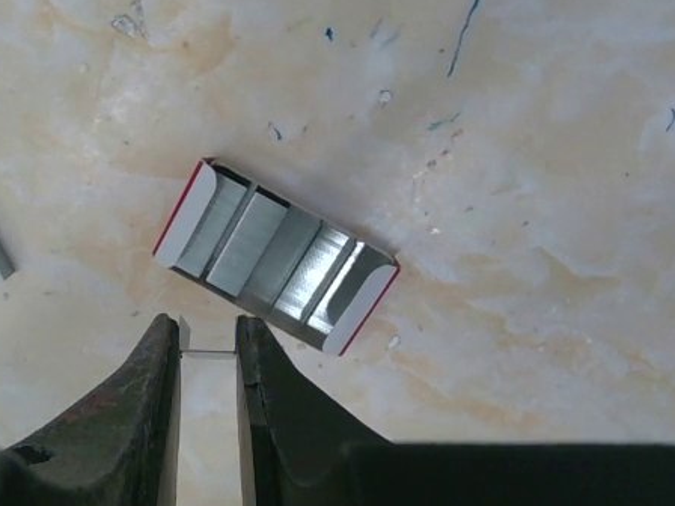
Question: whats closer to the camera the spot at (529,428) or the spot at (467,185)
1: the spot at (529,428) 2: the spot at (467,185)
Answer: 2

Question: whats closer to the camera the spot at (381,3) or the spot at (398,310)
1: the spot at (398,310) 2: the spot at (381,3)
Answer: 2

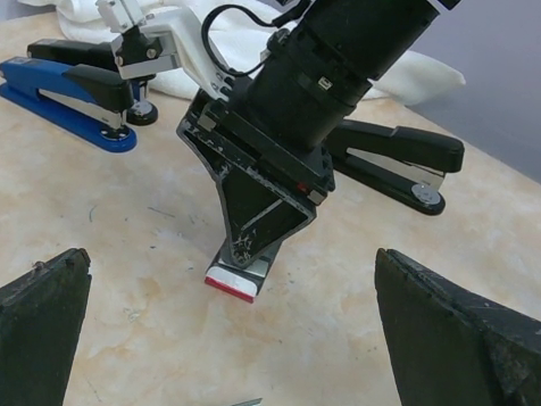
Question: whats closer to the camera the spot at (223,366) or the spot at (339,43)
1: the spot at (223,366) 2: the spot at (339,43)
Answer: 2

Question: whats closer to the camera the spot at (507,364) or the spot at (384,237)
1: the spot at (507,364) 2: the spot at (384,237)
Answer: 1

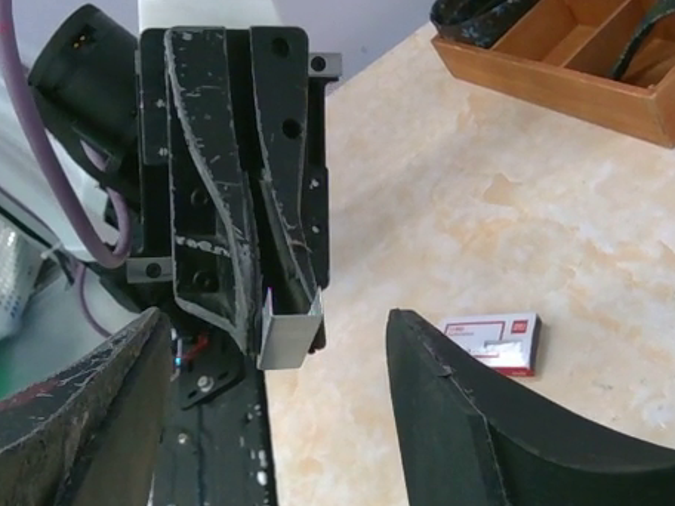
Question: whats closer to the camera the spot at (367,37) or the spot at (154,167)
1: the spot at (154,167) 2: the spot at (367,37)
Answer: 1

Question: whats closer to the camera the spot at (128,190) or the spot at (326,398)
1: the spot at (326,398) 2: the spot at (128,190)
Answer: 2

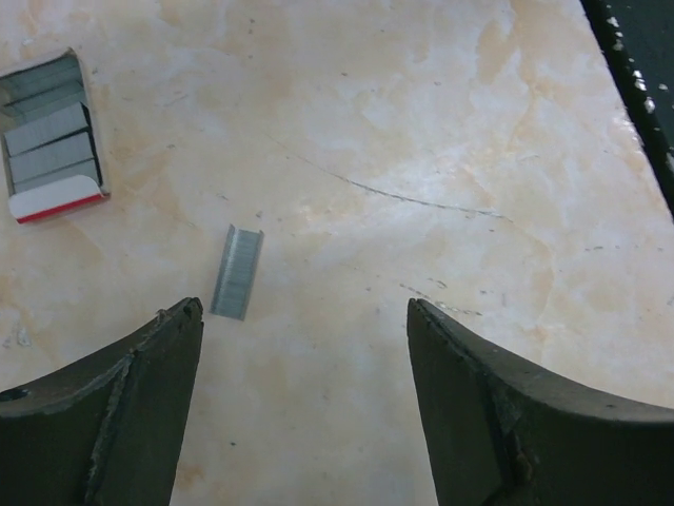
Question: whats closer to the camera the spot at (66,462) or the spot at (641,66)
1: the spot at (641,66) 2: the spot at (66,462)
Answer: 2

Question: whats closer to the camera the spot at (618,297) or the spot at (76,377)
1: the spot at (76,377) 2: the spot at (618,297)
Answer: 1

